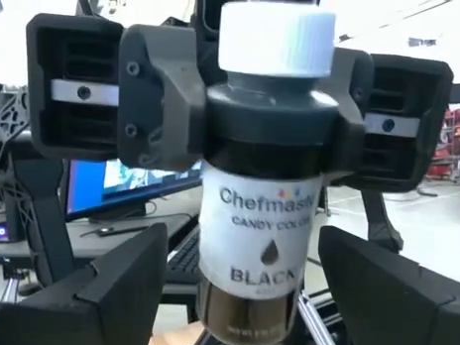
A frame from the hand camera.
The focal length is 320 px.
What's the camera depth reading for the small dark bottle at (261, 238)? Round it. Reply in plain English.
The depth is 9 centimeters.

